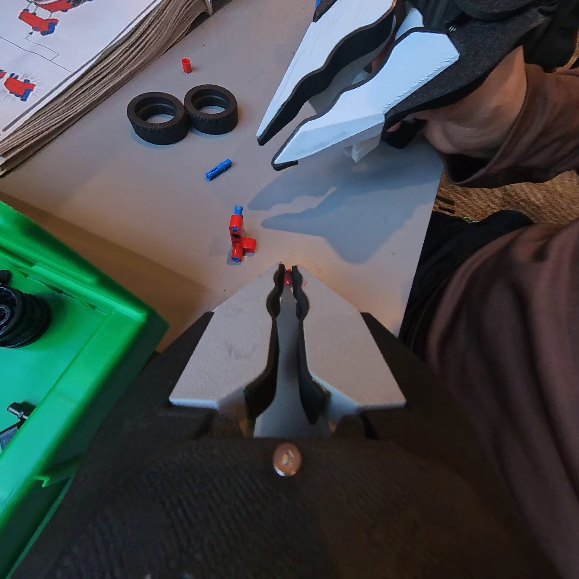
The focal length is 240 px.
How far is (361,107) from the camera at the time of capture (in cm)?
12.8

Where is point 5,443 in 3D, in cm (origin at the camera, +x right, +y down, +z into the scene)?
(-13.4, 7.2, 11.4)

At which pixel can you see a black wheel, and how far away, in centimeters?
(22, 319), 12.3 centimeters

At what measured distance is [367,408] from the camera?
0.063 metres

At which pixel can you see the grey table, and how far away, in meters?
(162, 194), 0.181 meters

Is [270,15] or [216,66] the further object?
[270,15]

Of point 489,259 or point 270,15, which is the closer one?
point 489,259

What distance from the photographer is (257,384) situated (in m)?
0.069

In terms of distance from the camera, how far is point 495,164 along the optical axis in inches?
8.16

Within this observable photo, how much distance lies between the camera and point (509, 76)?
0.512ft

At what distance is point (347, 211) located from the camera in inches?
7.70

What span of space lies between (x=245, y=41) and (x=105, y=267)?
0.900ft

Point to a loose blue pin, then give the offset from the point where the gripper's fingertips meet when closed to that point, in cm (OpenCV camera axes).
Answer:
(218,169), offset (-5.4, -7.8, 3.6)

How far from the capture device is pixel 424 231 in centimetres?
19.8

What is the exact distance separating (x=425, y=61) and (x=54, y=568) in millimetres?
205

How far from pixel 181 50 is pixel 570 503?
1.476 ft

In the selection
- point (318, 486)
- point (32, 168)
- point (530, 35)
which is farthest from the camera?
point (32, 168)

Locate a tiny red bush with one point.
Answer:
(186, 66)

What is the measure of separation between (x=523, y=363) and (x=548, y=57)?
1.327m

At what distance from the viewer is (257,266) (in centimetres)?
17.0

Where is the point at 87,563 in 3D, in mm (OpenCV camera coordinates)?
(-31, 43, 38)
